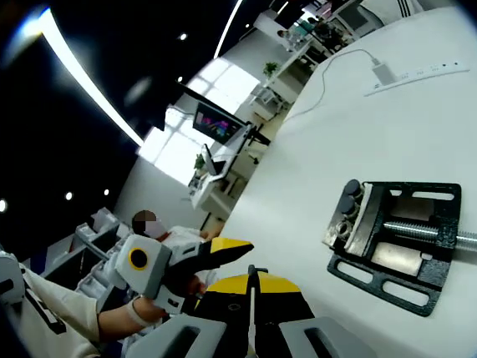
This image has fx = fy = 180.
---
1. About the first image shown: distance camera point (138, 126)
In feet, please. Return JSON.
{"answer_ft": 10.8}
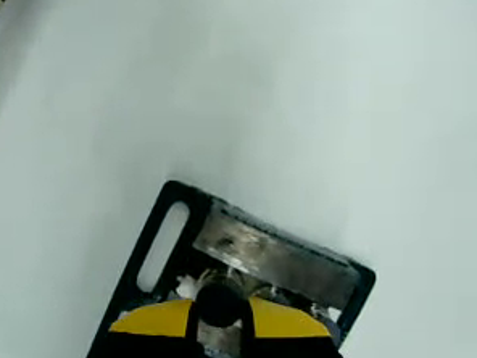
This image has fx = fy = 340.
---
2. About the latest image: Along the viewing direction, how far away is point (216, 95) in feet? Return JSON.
{"answer_ft": 0.6}
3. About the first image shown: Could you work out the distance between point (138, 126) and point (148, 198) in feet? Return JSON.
{"answer_ft": 6.0}
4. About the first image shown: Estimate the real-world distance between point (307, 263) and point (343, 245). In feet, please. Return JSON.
{"answer_ft": 0.3}
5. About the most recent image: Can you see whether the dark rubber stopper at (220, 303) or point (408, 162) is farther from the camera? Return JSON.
{"answer": "point (408, 162)"}
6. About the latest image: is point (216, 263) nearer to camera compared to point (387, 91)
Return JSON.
{"answer": true}
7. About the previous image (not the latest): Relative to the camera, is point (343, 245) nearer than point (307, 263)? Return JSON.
{"answer": true}
